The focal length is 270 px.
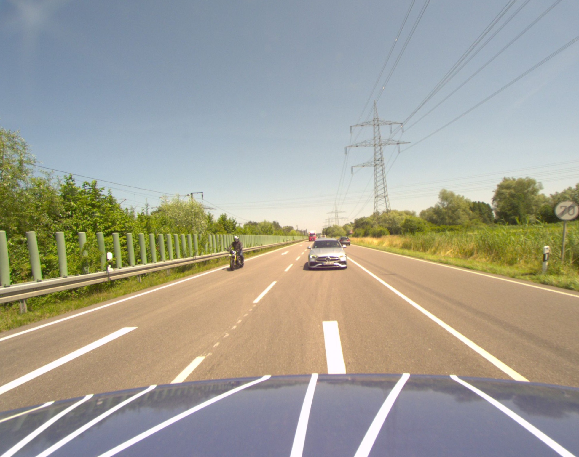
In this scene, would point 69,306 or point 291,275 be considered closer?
point 69,306

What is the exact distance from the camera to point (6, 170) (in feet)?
29.7

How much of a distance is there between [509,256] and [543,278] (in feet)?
14.7

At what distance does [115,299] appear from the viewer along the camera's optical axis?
8547mm

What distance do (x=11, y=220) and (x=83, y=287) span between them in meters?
3.84

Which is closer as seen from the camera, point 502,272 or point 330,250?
point 502,272

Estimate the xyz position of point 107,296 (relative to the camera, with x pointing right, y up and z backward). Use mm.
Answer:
(-5630, -2164, -9000)

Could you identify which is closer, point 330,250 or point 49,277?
point 49,277

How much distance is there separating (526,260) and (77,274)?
15.9 m

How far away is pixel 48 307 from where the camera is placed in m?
7.52

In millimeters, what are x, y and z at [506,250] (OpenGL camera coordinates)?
(9977, -1013, -11372)

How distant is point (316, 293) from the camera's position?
792cm

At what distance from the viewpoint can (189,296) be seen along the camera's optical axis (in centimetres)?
862

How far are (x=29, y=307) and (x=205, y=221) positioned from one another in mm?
16684

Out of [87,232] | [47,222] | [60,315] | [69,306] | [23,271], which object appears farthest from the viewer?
[87,232]

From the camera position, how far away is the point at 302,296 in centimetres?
754

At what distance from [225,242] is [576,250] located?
18994mm

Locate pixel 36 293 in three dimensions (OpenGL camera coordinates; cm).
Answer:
(-573, -151, -676)

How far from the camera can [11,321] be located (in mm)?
6493

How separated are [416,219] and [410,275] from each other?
3858 cm

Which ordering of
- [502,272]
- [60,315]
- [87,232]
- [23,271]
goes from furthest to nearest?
1. [87,232]
2. [502,272]
3. [23,271]
4. [60,315]

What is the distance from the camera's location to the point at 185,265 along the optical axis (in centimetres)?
1363

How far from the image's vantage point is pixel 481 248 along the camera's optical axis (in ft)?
43.6
